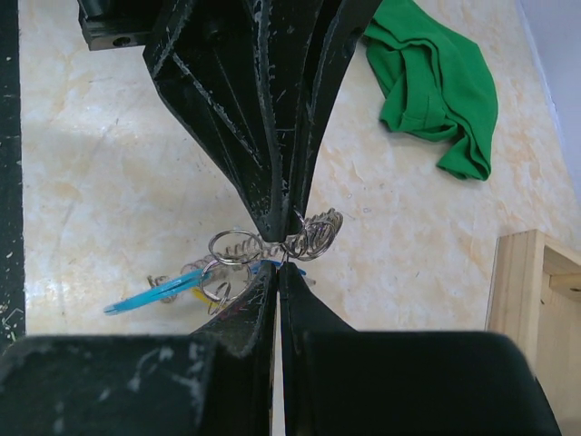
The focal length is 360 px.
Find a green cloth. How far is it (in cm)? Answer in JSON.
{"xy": [432, 73], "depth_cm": 40.2}
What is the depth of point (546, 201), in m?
0.510
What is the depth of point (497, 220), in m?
0.460
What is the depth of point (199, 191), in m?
0.322
